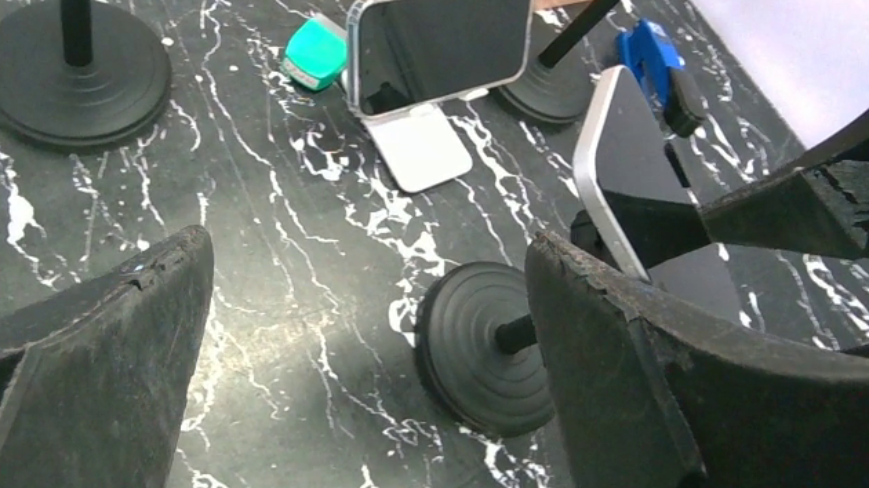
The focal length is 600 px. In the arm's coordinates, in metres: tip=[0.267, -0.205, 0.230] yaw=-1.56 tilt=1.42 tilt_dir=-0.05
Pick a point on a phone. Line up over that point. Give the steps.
Phone: pixel (437, 42)
Where the gripper would land: (225, 392)
Gap right in the image ≈ 0.092 m
Gap up in the image ≈ 0.203 m
Image right, in the arm's axes = (cos(yaw), sin(yaw)) = (cos(-1.56), sin(-1.56)) = (0.011, -1.000)
Image up, in the arm's axes = (-sin(yaw), cos(yaw)) = (1.000, 0.011)
Move = gap right × image right + gap up × image up = 0.092 × (0.011, -1.000) + 0.203 × (1.000, 0.011) = (0.204, -0.090) m
Target = tip + move = (0.267, -0.205) + (0.204, -0.090) = (0.471, -0.295) m
Distance to move = √(0.204² + (-0.090)²) = 0.223 m
Lined up before moving (within 0.02 m)? 0.223 ≥ 0.02, so no
